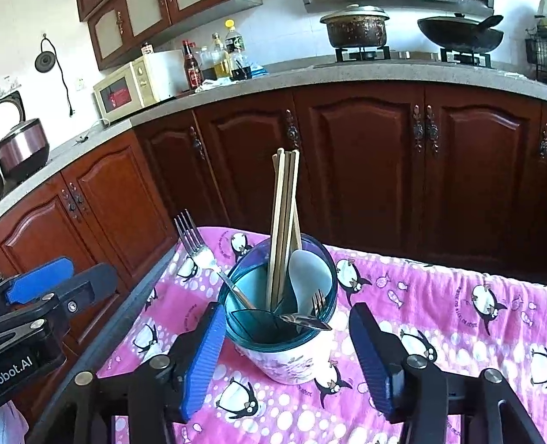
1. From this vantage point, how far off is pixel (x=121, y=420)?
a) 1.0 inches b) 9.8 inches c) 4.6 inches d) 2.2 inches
b)
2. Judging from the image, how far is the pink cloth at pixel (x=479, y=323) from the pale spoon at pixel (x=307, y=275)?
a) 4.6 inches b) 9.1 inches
b)
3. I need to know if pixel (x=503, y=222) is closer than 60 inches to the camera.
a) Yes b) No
a)
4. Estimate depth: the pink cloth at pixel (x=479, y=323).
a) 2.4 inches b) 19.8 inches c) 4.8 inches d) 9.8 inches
d)
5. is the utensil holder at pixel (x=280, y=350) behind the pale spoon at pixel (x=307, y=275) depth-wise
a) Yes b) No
b)
